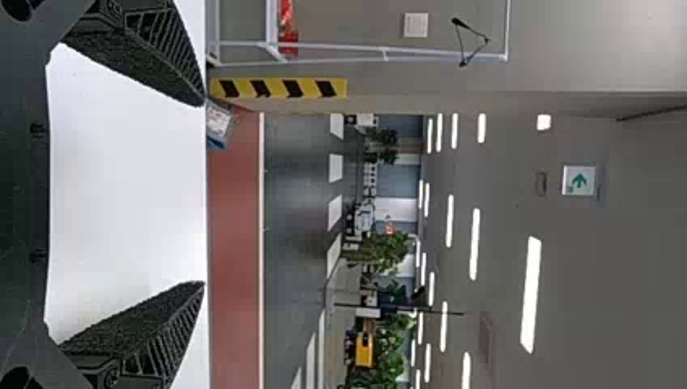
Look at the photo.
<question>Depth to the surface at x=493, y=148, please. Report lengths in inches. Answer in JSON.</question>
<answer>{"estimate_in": 214}</answer>
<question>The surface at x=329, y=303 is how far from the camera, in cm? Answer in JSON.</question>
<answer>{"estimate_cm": 661}</answer>
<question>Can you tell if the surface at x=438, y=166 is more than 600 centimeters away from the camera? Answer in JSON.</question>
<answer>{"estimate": true}</answer>
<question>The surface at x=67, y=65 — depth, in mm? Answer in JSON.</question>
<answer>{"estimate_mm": 239}</answer>
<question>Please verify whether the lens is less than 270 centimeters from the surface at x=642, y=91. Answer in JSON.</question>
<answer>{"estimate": true}</answer>
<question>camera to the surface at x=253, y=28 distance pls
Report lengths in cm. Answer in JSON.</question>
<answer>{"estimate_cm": 193}</answer>
